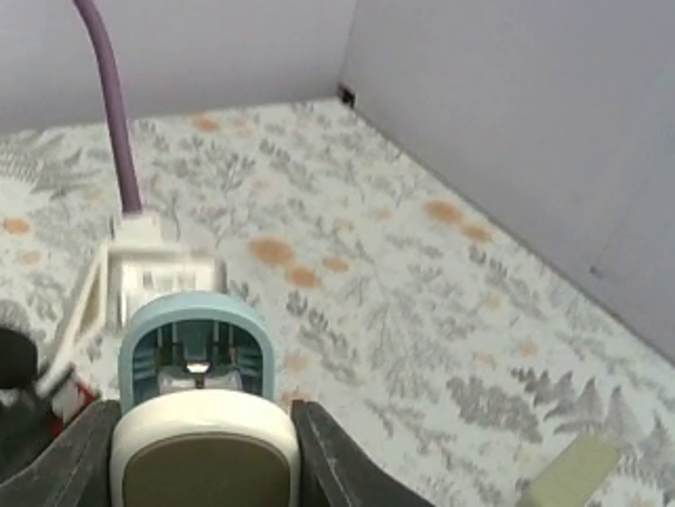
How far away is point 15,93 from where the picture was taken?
0.784 m

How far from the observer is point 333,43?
99.8cm

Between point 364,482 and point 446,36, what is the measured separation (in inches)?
32.67

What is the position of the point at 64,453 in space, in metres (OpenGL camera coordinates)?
(-0.037, -0.027, -0.107)

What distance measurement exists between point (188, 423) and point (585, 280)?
28.62 inches

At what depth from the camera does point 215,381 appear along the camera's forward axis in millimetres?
145

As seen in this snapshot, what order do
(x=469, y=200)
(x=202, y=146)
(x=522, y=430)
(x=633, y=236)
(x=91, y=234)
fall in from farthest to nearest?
(x=469, y=200), (x=202, y=146), (x=633, y=236), (x=91, y=234), (x=522, y=430)

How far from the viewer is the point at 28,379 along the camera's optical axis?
0.256m

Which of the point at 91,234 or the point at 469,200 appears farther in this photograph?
the point at 469,200

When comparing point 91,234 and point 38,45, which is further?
point 38,45

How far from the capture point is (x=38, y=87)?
796mm

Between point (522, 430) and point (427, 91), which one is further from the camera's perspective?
point (427, 91)

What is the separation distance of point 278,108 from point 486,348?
400 mm

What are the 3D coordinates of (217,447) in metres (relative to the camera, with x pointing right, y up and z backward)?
(-0.017, -0.028, -0.115)

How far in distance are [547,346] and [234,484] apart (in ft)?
1.937

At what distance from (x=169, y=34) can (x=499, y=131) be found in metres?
0.347

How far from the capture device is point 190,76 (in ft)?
2.951

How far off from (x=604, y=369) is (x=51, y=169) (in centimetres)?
49.3

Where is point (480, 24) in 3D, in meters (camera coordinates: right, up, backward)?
(0.135, 0.222, -0.850)

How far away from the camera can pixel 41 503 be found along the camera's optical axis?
8.9cm

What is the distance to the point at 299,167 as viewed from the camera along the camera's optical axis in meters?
0.829

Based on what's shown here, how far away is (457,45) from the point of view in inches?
34.55

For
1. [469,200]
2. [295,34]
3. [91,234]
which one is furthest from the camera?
[295,34]
